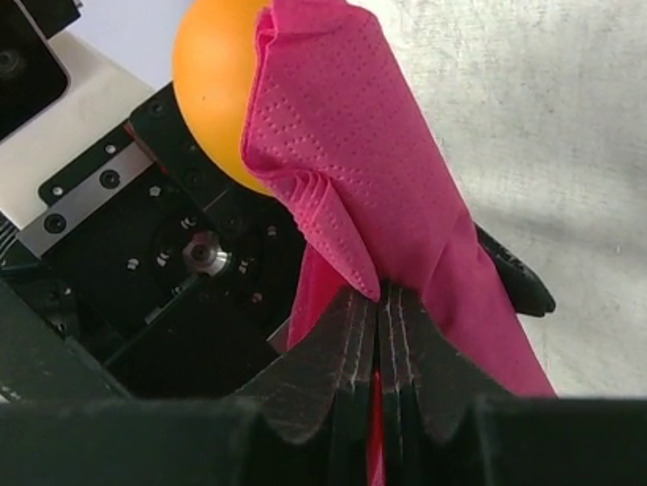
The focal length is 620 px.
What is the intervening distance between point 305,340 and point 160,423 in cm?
7.1

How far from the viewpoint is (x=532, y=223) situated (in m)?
0.314

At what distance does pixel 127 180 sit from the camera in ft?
0.636

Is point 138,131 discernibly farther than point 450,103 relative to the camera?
No

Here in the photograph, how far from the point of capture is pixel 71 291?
0.645ft

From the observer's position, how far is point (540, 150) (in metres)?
0.301

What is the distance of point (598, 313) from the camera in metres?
0.283

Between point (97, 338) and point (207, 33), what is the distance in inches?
4.35

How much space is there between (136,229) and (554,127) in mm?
199

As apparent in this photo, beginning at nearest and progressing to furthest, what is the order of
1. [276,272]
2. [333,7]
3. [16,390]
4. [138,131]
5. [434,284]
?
1. [333,7]
2. [434,284]
3. [16,390]
4. [138,131]
5. [276,272]

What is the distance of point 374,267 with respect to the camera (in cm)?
12.9

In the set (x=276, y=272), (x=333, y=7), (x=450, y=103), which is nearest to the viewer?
(x=333, y=7)

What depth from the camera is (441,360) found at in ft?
0.304

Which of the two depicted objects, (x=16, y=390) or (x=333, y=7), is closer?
(x=333, y=7)

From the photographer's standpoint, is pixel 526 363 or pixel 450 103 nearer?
pixel 526 363

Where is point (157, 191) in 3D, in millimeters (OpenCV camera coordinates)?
(-53, -17, 203)

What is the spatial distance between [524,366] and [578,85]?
0.173 m

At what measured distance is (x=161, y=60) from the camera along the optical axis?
74.6cm

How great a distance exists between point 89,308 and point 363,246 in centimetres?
11.0

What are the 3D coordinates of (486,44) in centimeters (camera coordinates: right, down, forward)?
(8.8, -10.7, 32.5)

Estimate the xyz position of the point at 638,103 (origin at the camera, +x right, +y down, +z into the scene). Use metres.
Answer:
(0.133, -0.059, 0.248)

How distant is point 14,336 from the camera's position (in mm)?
162
